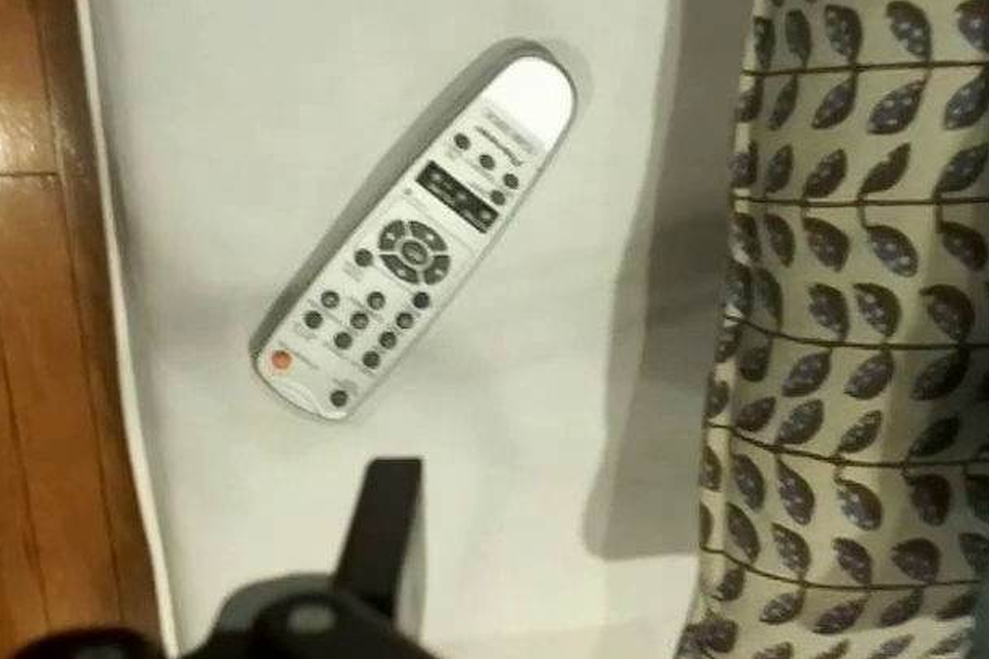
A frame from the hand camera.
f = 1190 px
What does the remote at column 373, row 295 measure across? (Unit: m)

0.048 m

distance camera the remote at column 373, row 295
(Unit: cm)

47.9 cm

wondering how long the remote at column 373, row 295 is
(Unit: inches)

6.8 in

